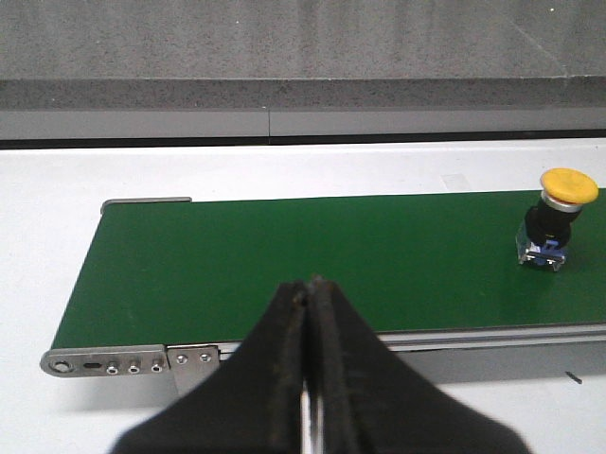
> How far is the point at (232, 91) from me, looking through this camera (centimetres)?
56.6 cm
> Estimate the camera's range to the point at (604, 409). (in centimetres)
35.4 cm
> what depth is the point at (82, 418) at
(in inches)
13.4 in
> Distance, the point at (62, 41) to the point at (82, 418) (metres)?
0.496 m
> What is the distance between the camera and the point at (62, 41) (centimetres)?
62.4 cm
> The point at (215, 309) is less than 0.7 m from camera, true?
Yep
